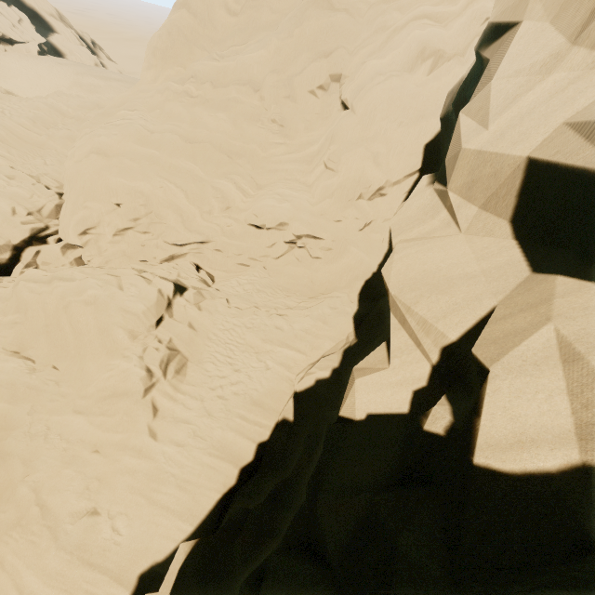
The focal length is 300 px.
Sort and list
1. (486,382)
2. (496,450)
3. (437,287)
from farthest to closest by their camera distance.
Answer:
(437,287) → (486,382) → (496,450)

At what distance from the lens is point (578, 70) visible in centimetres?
328

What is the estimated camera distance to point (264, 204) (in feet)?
51.4

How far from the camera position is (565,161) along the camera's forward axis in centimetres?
277

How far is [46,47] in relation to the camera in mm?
62656

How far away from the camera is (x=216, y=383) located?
37.9 ft

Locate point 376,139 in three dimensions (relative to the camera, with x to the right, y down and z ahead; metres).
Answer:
(3.59, -7.20, 13.60)

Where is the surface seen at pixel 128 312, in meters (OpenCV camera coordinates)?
(-6.23, 0.57, 10.99)

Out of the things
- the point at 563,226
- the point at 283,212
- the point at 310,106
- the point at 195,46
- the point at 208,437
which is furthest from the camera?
the point at 195,46

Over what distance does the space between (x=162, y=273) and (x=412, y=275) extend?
13448mm

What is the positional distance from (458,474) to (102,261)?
21.3m

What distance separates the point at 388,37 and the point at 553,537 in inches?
734

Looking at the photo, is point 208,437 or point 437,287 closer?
point 437,287

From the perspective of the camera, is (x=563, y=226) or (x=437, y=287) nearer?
(x=563, y=226)

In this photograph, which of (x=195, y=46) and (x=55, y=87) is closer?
(x=195, y=46)

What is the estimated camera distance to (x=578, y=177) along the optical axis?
8.59 ft

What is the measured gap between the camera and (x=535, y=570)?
1459mm

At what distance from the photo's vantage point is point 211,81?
57.5ft

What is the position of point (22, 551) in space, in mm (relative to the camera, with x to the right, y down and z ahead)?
(-7806, 7225, 8453)

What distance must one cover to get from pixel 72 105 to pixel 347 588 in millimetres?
35889

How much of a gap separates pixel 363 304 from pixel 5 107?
105ft

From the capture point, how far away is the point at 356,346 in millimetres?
11016

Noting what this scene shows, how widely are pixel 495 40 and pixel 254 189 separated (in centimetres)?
1331
